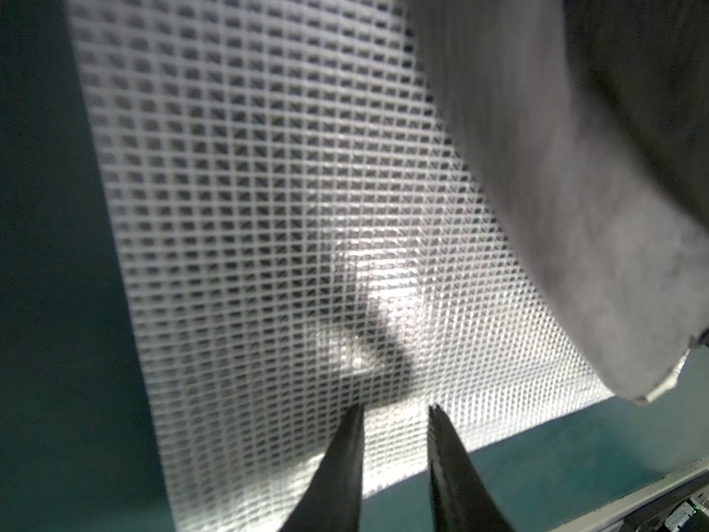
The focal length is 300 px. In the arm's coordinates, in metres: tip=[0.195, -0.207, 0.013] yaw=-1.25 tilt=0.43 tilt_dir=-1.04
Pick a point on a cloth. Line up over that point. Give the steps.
Cloth: at (622, 230)
Spot straight below the gripper: (393, 415)
Offset right in the image ~ 0.067 m
Offset up in the image ~ 0.057 m
Image right, in the arm's axes = (cos(yaw), sin(yaw)) = (cos(-1.25), sin(-1.25)) = (0.315, -0.949)
Image up, in the arm's axes = (-sin(yaw), cos(yaw)) = (0.949, 0.315)
Move = offset right * image right + offset up * image up = 0.067 * (0.315, -0.949) + 0.057 * (0.949, 0.315) = (0.075, -0.046) m
Goal = tip + move = (0.195, -0.207) + (0.075, -0.046) = (0.270, -0.253) m
Length of the move = sqrt(0.075**2 + (-0.046)**2) = 0.088 m
Lined up already (within 0.02 m)? 0.088 >= 0.02, so no
